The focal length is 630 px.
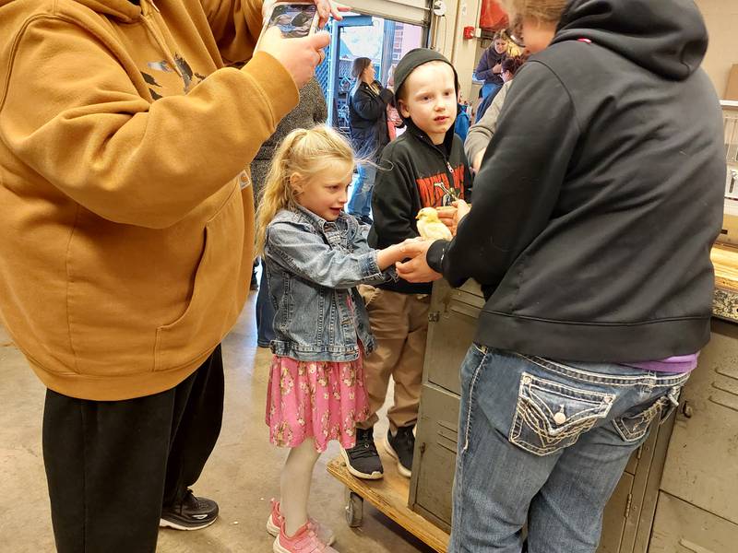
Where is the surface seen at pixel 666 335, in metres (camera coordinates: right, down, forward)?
(0.50, 0.10, 1.06)

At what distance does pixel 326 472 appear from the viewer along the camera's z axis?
7.73ft

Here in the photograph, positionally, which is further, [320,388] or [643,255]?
[320,388]

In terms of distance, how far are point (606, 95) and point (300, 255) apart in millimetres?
889

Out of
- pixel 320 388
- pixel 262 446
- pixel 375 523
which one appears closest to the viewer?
pixel 320 388

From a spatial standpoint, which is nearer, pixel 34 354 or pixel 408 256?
pixel 34 354

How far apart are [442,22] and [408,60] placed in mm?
2790

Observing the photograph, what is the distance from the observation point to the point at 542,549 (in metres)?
1.31

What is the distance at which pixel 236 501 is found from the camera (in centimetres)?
214

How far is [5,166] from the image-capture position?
105 centimetres

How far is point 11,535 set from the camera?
191cm

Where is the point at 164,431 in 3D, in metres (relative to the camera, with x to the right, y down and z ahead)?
(-0.42, 0.32, 1.30)

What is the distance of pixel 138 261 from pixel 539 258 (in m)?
0.69

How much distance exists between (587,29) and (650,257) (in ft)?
1.25

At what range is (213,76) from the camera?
95 centimetres

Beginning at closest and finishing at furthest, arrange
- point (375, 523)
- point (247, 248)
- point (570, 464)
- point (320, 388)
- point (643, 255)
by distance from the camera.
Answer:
1. point (643, 255)
2. point (570, 464)
3. point (247, 248)
4. point (320, 388)
5. point (375, 523)

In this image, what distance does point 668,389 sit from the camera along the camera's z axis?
1132 mm

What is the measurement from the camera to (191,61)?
4.07 ft

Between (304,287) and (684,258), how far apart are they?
94 cm

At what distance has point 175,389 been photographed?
4.42ft

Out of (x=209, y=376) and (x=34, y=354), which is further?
(x=209, y=376)

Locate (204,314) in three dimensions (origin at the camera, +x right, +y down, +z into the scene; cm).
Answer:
(-33, 8, 125)

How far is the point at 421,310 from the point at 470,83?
360cm
